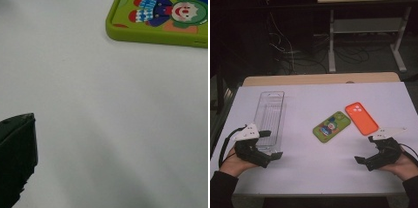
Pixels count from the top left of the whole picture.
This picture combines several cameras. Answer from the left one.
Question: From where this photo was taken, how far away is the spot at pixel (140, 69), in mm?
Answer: 192

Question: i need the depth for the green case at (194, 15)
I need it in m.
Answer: 0.202

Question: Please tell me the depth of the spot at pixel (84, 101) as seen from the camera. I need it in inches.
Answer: 7.2

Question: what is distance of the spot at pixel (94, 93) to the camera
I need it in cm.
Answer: 18.7

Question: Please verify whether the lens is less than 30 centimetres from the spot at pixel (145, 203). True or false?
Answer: True

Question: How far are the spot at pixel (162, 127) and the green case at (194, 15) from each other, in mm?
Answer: 117

